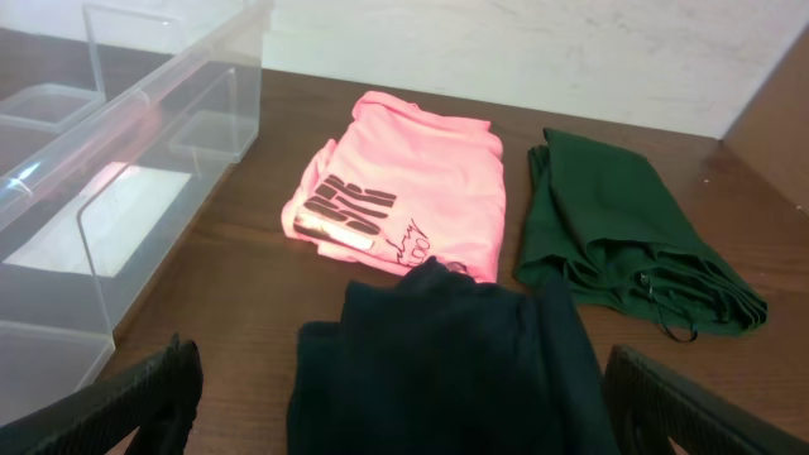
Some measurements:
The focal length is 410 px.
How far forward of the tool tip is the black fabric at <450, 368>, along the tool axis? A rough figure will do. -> 0.11 m
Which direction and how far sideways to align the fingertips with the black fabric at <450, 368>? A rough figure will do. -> Right 0.03 m
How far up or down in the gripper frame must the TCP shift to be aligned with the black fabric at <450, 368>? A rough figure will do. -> Down 0.11 m
